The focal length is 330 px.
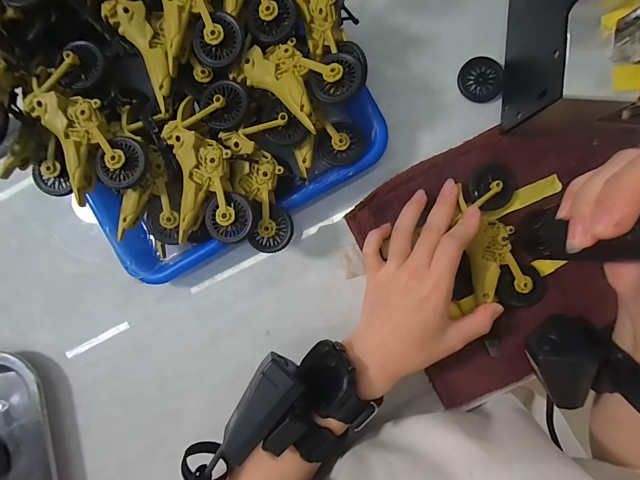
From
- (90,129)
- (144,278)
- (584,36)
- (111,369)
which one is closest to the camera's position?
(584,36)

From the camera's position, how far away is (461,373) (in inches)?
10.89

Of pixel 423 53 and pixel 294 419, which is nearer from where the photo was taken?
pixel 294 419

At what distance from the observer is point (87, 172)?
0.782 ft

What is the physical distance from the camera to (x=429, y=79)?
290 millimetres

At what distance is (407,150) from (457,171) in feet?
0.154

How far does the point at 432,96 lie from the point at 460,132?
1.60 inches

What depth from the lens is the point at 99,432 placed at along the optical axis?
29.6cm

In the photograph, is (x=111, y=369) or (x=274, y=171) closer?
(x=274, y=171)

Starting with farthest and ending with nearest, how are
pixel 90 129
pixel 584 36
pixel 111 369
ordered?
pixel 111 369 > pixel 90 129 > pixel 584 36

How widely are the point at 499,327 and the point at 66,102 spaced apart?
38.4cm

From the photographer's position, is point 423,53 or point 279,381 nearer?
point 279,381

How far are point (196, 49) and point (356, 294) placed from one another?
0.234m

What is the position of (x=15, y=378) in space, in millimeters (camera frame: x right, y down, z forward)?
(-268, 122, 286)

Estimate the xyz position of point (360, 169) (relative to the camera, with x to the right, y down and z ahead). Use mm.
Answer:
(33, -57, 265)

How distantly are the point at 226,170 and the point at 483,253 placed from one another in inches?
8.43

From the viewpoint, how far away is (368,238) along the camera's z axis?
0.900 feet

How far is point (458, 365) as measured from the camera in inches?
10.95

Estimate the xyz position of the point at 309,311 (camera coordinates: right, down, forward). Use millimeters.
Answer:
(-10, 65, 296)

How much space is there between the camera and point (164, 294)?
29.7 cm

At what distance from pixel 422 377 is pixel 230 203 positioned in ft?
0.730

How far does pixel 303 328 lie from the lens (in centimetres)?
29.9

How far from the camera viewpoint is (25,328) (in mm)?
301
